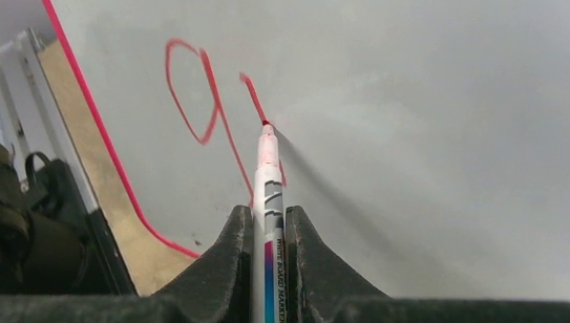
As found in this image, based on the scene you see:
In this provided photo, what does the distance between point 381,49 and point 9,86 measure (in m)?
0.470

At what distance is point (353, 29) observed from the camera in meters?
0.140

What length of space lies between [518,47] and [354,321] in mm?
109

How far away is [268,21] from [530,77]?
0.268 feet

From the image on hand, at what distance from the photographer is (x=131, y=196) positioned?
0.307 meters

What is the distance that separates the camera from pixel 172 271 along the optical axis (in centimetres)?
33.2

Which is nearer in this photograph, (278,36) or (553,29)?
(553,29)

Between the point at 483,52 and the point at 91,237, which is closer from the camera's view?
the point at 483,52

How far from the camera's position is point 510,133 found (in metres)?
0.134

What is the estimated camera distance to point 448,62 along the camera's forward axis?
131mm

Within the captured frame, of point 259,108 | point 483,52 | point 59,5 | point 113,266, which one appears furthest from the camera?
point 113,266

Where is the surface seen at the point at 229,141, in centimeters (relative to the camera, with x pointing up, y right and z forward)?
(0.9, -2.5, 20.8)

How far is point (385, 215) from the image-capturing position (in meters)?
0.180

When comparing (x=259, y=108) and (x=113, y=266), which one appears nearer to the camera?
(x=259, y=108)

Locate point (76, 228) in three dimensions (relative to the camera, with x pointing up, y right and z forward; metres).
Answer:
(-0.053, -0.165, 0.355)

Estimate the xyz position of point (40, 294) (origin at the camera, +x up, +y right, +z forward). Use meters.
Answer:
(-0.093, -0.171, 0.311)

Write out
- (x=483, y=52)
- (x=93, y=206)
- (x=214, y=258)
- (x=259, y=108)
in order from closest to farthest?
(x=214, y=258) < (x=483, y=52) < (x=259, y=108) < (x=93, y=206)

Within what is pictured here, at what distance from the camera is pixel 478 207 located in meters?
0.155

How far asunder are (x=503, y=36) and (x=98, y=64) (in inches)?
7.15

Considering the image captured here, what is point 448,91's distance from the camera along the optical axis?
0.136m

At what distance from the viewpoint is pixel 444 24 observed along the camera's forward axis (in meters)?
0.125

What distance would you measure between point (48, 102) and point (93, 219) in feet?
0.511

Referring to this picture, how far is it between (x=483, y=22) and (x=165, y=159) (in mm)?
179
